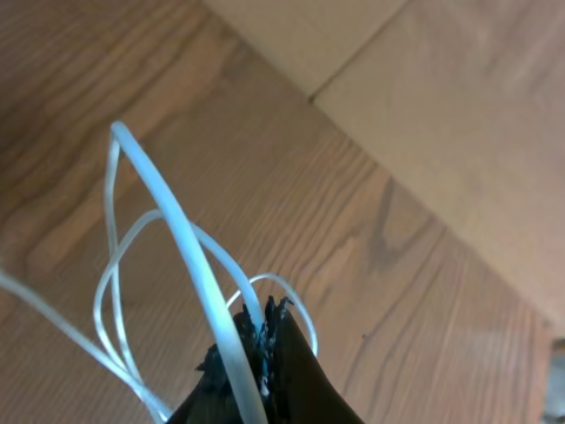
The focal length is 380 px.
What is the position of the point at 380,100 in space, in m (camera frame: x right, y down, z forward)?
(0.091, -0.104, 0.361)

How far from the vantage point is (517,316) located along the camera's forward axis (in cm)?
42.7

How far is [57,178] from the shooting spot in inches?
10.29

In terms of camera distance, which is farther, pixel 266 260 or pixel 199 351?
pixel 266 260

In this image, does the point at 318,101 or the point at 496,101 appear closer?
the point at 496,101

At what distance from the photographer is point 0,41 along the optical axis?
0.897 ft

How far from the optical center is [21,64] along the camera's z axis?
10.83 inches

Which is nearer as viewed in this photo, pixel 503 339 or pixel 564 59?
pixel 564 59

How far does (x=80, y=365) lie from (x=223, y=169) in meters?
0.179

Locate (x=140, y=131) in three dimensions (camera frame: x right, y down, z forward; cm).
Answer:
(-11.5, -6.5, 30.1)

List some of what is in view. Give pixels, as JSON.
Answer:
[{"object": "white cable", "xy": [183, 246]}]

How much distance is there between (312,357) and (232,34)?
37.1 cm

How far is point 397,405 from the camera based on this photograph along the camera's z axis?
0.326 m

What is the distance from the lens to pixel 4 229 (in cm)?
23.6

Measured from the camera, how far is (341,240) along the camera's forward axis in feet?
1.166

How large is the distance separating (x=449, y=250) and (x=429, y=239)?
0.028 metres

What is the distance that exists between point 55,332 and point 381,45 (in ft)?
1.075

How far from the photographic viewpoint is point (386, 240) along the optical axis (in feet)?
1.245
